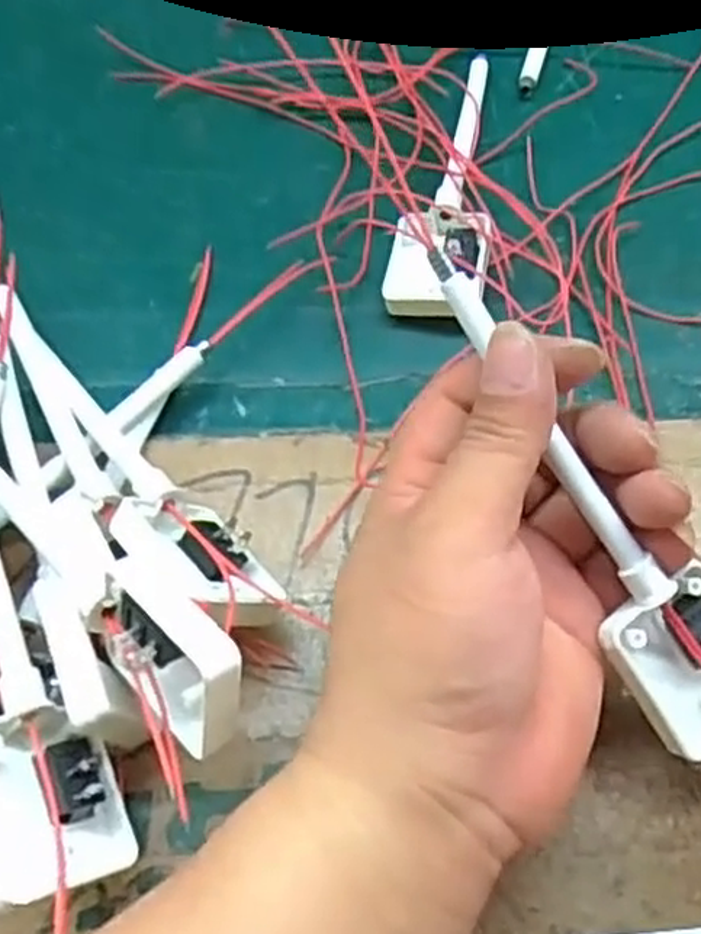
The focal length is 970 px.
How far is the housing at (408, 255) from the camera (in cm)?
41.1
